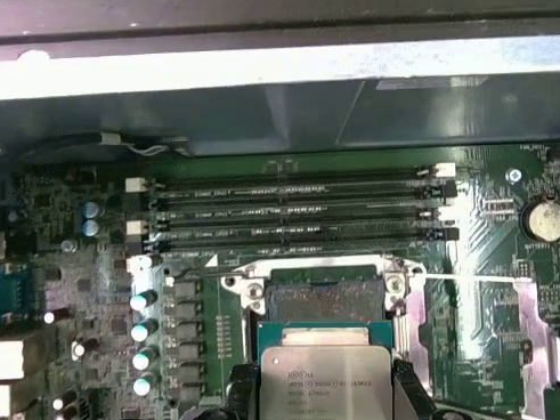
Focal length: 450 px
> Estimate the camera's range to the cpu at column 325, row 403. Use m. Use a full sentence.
Relative to the camera, the cpu at column 325, row 403 sits at a depth of 0.146 m.
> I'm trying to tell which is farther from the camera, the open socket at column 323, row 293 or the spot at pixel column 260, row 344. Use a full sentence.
Of the open socket at column 323, row 293 and the spot at pixel column 260, row 344, the one sitting further away is the open socket at column 323, row 293.
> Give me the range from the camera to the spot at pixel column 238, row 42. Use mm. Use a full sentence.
Seen from the camera, the spot at pixel column 238, row 42 lies at a depth of 82 mm.
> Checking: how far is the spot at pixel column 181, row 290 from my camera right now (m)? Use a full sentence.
Measured from the camera, the spot at pixel column 181, row 290 is 0.226 m away.
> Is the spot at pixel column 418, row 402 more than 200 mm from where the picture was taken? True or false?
False
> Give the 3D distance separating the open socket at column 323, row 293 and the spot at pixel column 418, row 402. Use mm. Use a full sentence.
A string stretched from the open socket at column 323, row 293 to the spot at pixel column 418, row 402 would measure 104 mm.
